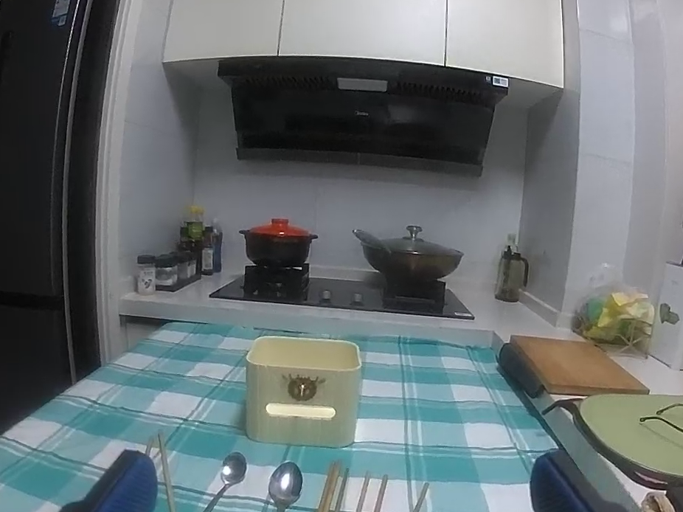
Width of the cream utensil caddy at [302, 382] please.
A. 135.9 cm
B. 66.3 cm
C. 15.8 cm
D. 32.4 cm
C
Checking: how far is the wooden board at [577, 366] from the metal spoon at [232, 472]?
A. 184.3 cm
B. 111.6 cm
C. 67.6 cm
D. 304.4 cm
C
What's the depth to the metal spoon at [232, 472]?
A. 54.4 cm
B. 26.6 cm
A
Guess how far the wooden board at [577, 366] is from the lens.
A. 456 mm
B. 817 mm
B
